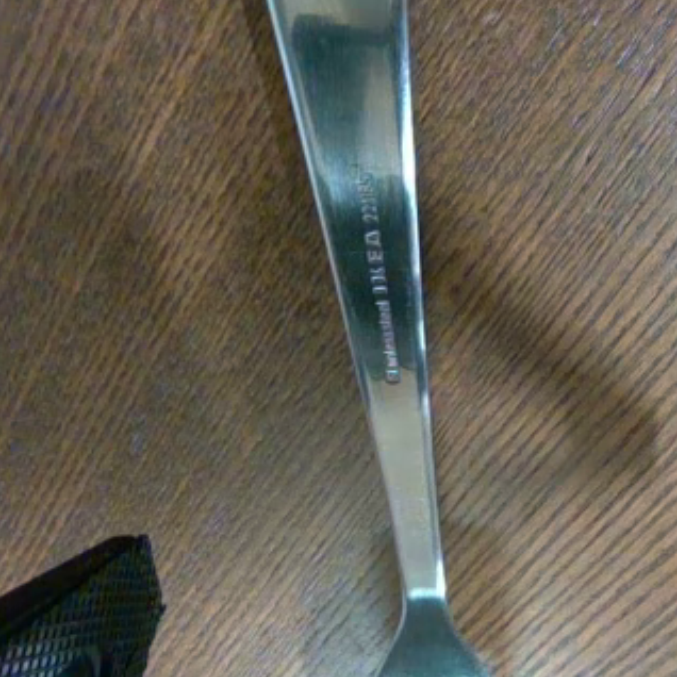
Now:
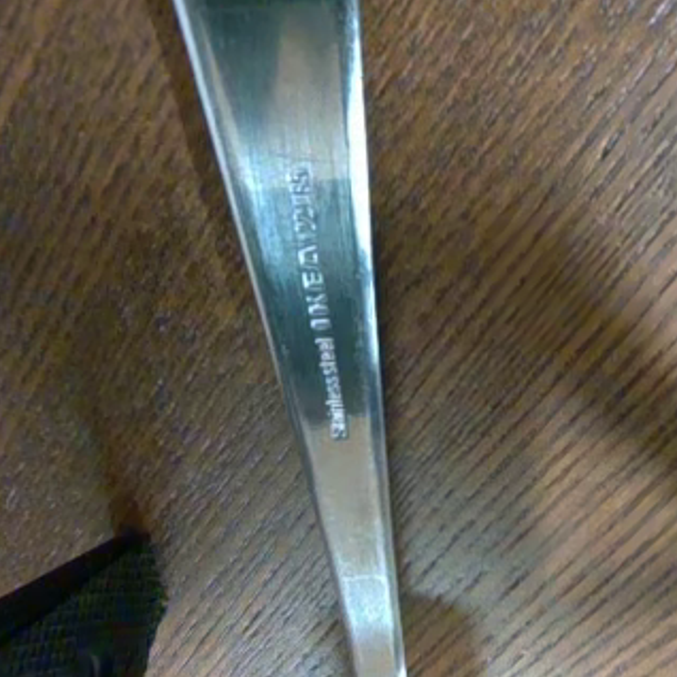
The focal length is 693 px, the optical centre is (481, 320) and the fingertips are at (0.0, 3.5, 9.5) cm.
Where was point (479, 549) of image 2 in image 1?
[501, 481]
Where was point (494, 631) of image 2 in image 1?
[516, 554]
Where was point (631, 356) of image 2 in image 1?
[617, 315]
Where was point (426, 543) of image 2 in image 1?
[459, 477]
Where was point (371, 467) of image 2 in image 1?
[417, 408]
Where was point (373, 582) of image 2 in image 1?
[417, 510]
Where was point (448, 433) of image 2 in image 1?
[474, 382]
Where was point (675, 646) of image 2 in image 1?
[669, 569]
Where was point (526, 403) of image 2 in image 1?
[536, 356]
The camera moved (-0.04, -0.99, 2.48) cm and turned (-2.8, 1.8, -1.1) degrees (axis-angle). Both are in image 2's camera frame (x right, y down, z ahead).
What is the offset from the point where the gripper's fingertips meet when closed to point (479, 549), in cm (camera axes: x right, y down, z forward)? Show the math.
In image 1: (501, 481)
Lens distortion: small
With the camera's turn undone = (501, 481) rotated by (2.8, -1.8, 1.1) degrees = (476, 446)
Shift in y = 446 - 549 = -103 px
Pixels from centre = 446 - 320 = 126 px
Depth = (focal length * move down - pixels from centre * move ahead) / shift = (693 * (-0.99) - 126 * 2.48) / (-103) = (-686.07 - 312.48) / (-103) = -998.55 / (-103) = 9.7 cm
Right of the camera = (x - centre x) * depth / focal length = (479 - 481) * 9.7 / 693 = 0.0 cm
Down from the camera = (y - centre y) * depth / focal length = (549 - 320) * 9.7 / 693 = 3.2 cm
From the fingertips = (right, down, depth) - fingertips = (0.0, 3.2, 9.7) - (0.0, 3.5, 9.5) = (0.0, -0.3, 0.2) cm
Between the fingers? yes
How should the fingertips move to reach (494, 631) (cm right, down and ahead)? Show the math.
In image 1: (516, 554)
Lens distortion: small
With the camera's turn undone = (516, 554) rotated by (2.8, -1.8, 1.1) degrees = (490, 517)
Shift in y = 517 - 631 = -114 px
Pixels from centre = 517 - 320 = 197 px
Depth = (focal length * move down - pixels from centre * move ahead) / shift = (693 * (-0.99) - 197 * 2.48) / (-114) = (-686.07 - 488.56) / (-114) = -1174.63 / (-114) = 10.3 cm
Right of the camera = (x - centre x) * depth / focal length = (494 - 481) * 10.3 / 693 = 0.2 cm
Down from the camera = (y - centre y) * depth / focal length = (631 - 320) * 10.3 / 693 = 4.6 cm
From the fingertips = (right, down, depth) - fingertips = (0.2, 4.6, 10.3) - (0.0, 3.5, 9.5) = (0.2, 1.1, 0.8) cm
Between the fingers? maybe
